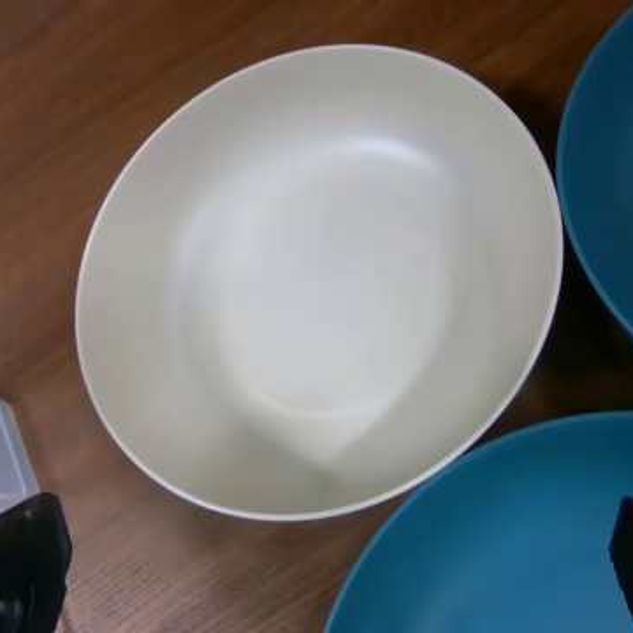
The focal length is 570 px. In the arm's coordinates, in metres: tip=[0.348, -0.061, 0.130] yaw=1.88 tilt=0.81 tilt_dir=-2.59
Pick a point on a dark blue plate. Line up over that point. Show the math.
Dark blue plate: pixel (545, 535)
Spot straight below the gripper: (432, 523)
Offset right in the picture ≈ 0.037 m
Offset up in the picture ≈ -0.005 m
Picture right, in the arm's axes = (cos(yaw), sin(yaw)) = (cos(1.88), sin(1.88)) = (-0.304, 0.953)
Picture up, in the arm's axes = (-sin(yaw), cos(yaw)) = (-0.953, -0.304)
Move = offset right × picture right + offset up × picture up = 0.037 × (-0.304, 0.953) + (-0.005) × (-0.953, -0.304) = (-0.006, 0.037) m
New position = tip + move = (0.348, -0.061) + (-0.006, 0.037) = (0.342, -0.024) m
Distance to move = √((-0.006)² + 0.037²) = 0.037 m
Lined up before the move (within 0.02 m)? 0.037 ≥ 0.02, so no
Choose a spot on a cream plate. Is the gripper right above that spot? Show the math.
Cream plate: pixel (327, 283)
Spot straight below the gripper: (432, 523)
Offset right in the picture ≈ -0.050 m
Offset up in the picture ≈ 0.106 m
Picture right, in the arm's axes = (cos(yaw), sin(yaw)) = (cos(1.88), sin(1.88)) = (-0.304, 0.953)
Picture up, in the arm's axes = (-sin(yaw), cos(yaw)) = (-0.953, -0.304)
Move = offset right × picture right + offset up × picture up = -0.050 × (-0.304, 0.953) + 0.106 × (-0.953, -0.304) = (-0.086, -0.080) m
New position = tip + move = (0.348, -0.061) + (-0.086, -0.080) = (0.262, -0.141) m
Distance to move = √((-0.086)² + (-0.080)²) = 0.117 m
Lined up (within 0.02 m)? 0.117 ≥ 0.02, so no
